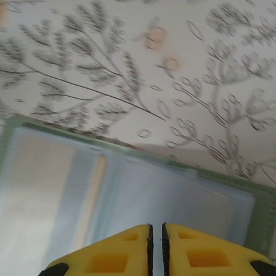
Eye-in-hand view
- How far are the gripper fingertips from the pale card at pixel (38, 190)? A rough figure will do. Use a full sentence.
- The gap from the gripper tips to the pale card at pixel (38, 190) is around 9 cm.
